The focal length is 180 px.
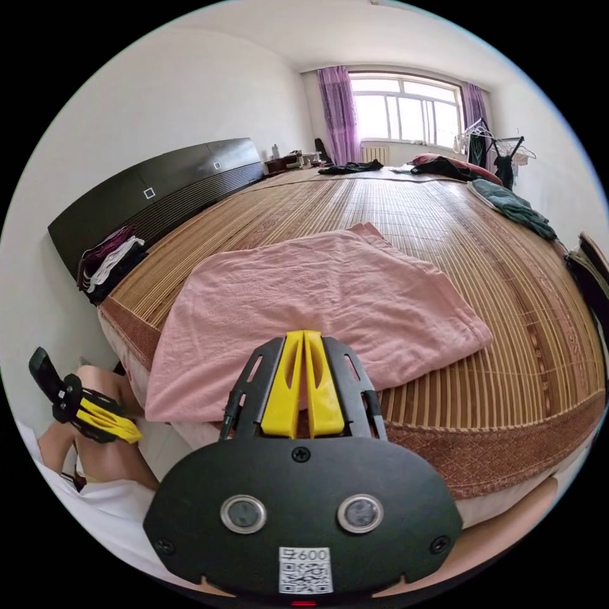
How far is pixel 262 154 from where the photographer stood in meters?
2.248

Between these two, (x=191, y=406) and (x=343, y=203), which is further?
(x=343, y=203)

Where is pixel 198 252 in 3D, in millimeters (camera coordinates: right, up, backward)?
(-385, 223, -586)

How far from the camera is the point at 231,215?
0.839 meters

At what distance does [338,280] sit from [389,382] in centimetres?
18.5

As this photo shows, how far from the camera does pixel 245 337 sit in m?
0.257

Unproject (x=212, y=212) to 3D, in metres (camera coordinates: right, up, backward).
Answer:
(-0.620, 0.695, -1.050)

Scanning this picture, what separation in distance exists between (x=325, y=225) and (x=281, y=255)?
22.5 centimetres

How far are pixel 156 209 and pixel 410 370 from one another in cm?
197.7

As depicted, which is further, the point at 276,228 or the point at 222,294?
the point at 276,228

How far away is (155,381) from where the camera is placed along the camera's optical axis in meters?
0.216

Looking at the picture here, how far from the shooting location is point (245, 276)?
13.84 inches

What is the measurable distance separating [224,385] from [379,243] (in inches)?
15.84

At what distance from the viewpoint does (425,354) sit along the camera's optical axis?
0.180 m

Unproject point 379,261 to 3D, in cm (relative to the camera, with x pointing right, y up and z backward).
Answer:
(14.1, 9.0, -29.9)

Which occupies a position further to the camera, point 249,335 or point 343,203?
point 343,203

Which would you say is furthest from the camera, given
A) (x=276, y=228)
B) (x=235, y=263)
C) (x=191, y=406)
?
(x=276, y=228)

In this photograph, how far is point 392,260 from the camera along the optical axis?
29.0cm

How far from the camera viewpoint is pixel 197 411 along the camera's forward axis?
7.56 inches

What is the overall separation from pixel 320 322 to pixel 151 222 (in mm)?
1796

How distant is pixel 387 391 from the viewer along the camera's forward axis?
0.571 ft

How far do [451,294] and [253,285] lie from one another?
0.343 metres

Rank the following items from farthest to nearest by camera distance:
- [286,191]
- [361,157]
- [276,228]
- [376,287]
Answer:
[361,157] → [286,191] → [276,228] → [376,287]
